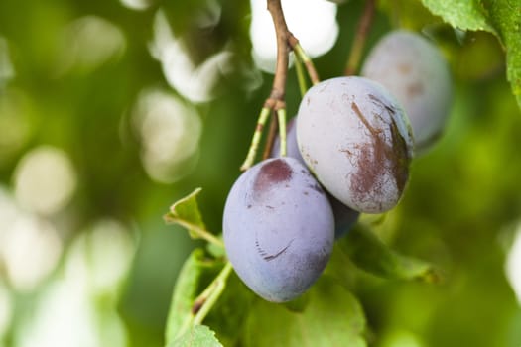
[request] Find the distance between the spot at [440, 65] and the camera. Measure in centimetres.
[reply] 40.6
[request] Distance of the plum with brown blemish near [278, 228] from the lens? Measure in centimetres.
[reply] 31.4
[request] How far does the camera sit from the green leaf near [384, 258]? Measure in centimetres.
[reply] 39.1
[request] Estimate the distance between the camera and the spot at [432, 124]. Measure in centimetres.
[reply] 40.2
